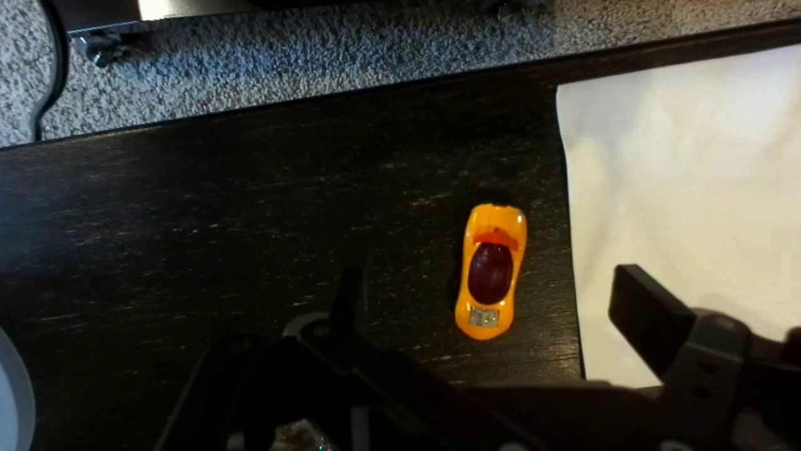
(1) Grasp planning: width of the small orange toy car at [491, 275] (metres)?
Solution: 0.028m.
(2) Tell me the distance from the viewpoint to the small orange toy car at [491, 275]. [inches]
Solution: 8.9in.
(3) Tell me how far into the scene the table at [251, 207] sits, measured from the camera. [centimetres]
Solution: 25.1cm.
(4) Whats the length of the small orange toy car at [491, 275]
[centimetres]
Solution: 7.2cm.
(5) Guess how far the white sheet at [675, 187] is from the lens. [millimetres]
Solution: 232mm.
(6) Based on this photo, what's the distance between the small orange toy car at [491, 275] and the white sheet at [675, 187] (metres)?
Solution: 0.104m.
